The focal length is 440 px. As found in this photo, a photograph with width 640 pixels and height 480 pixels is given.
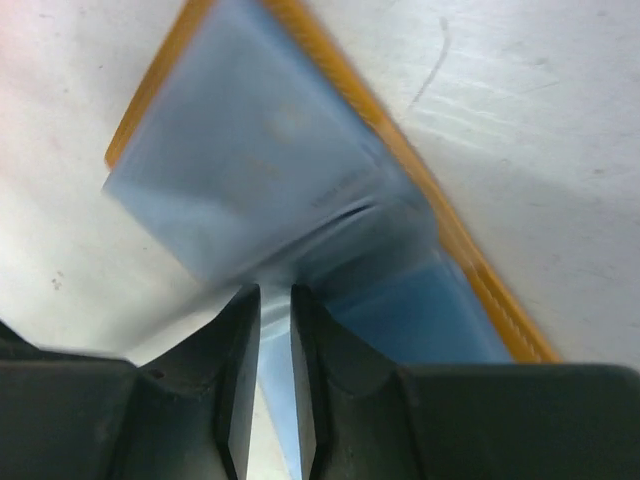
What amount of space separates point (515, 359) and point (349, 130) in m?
0.077

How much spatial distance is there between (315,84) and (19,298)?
0.992 ft

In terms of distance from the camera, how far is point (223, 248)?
159 mm

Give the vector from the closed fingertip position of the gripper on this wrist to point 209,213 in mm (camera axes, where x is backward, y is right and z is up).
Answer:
(-5, -24, 27)

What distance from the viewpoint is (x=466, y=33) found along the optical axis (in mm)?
93

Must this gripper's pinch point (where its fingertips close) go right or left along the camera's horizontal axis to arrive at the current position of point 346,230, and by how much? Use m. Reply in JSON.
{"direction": "right", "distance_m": 0.023}

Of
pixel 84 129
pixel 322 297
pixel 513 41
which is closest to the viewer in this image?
pixel 513 41

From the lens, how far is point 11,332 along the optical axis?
0.350 m

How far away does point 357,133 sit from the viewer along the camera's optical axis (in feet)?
0.370

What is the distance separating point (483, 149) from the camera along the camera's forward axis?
0.102 meters

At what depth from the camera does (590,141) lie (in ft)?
0.302

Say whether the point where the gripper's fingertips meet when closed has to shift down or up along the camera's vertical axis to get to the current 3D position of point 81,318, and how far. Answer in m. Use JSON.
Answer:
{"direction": "down", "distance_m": 0.032}

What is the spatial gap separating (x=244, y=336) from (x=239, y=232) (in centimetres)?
6.1

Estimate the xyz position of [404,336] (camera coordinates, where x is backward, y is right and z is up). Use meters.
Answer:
(-0.133, 0.025, -0.029)

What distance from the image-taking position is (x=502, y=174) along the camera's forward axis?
4.06 inches

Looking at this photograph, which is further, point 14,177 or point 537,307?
point 14,177

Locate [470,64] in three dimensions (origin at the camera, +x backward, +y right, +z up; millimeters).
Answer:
(-95, 32, 38)

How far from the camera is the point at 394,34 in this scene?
0.326 feet

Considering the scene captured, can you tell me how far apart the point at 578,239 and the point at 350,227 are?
56 millimetres

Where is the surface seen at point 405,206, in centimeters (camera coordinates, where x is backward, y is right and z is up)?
(-11.6, 2.2, 0.9)

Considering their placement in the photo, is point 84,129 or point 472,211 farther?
point 84,129

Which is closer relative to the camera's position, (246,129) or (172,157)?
(246,129)

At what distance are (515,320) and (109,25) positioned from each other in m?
0.153

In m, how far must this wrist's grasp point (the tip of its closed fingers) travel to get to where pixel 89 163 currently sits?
0.103

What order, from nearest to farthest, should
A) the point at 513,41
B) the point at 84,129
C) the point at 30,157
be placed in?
the point at 513,41 < the point at 84,129 < the point at 30,157

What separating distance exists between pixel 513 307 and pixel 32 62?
195mm

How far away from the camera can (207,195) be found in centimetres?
15.0
